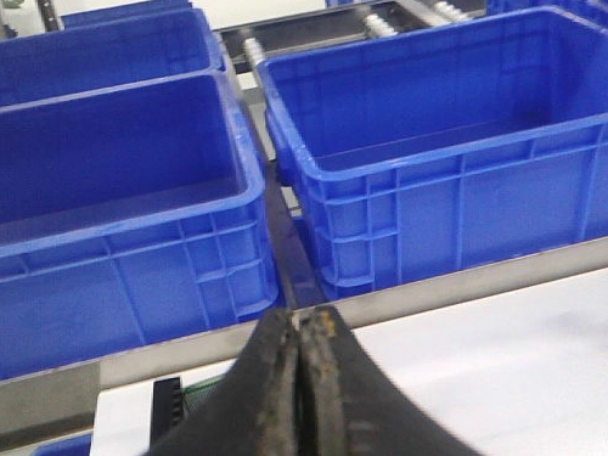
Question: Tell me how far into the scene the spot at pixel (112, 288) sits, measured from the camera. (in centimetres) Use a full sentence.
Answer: The camera is separated from the spot at pixel (112, 288) by 54.5 cm.

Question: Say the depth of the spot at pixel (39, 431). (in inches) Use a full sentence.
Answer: From the viewpoint of this photo, the spot at pixel (39, 431) is 24.4 in away.

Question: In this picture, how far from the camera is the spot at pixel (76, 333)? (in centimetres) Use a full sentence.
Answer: Seen from the camera, the spot at pixel (76, 333) lies at a depth of 56.8 cm.

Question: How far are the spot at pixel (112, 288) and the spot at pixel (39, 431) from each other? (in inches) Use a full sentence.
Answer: The straight-line distance between the spot at pixel (112, 288) and the spot at pixel (39, 431) is 7.7 in.

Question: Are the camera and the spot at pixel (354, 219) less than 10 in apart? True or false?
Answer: False.

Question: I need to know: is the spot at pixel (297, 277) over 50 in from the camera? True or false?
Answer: False.

